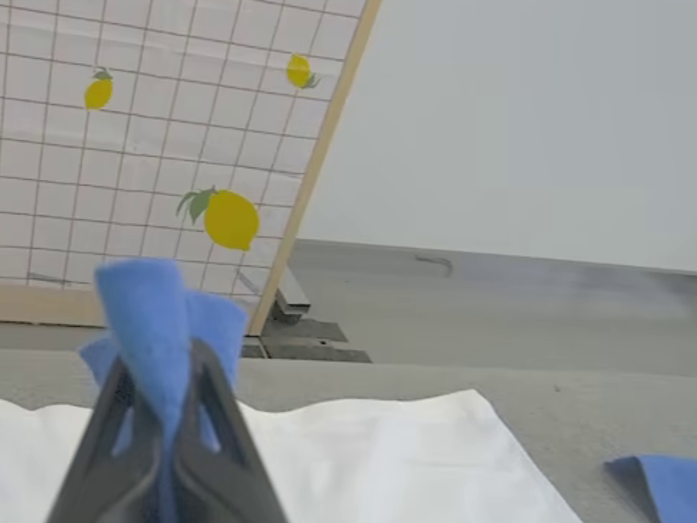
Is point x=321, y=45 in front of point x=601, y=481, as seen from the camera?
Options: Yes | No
No
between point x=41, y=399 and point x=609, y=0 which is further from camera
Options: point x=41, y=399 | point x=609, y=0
point x=609, y=0
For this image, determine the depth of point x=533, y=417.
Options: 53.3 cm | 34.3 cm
53.3 cm
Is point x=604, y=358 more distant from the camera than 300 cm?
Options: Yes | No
No
